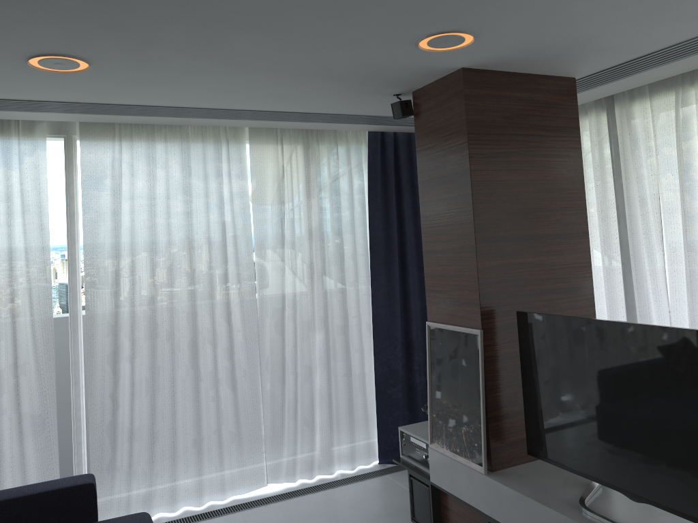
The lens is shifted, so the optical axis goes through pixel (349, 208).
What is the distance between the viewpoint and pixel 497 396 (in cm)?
304

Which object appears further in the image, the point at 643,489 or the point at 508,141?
the point at 508,141

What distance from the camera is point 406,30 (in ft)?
8.31

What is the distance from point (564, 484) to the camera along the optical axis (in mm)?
2789

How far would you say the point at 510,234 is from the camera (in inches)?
124

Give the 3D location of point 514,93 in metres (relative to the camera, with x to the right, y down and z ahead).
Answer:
(0.89, -0.62, 3.25)

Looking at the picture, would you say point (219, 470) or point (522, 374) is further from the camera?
point (219, 470)

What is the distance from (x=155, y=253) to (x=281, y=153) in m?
1.14

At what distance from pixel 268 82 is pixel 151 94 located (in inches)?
26.0

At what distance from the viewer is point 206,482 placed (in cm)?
402

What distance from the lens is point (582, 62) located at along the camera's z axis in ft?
10.4

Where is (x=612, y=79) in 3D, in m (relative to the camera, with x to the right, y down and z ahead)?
(1.54, -0.75, 3.53)

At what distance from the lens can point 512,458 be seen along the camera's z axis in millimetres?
3041

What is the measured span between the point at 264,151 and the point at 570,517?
9.74ft

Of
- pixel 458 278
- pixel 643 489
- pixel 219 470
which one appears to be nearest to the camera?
pixel 643 489

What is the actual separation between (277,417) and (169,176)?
185 centimetres

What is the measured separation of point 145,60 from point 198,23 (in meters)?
0.53

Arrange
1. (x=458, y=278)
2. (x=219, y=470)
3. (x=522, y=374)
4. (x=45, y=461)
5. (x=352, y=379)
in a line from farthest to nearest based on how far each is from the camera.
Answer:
(x=352, y=379) > (x=219, y=470) > (x=45, y=461) > (x=458, y=278) > (x=522, y=374)

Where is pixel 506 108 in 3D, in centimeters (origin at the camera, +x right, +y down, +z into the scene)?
(84, -53, 322)

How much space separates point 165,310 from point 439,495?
2.06m

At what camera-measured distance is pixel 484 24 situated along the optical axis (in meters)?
2.51

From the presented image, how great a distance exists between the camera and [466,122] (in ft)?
10.2

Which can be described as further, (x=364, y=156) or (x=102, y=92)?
(x=364, y=156)
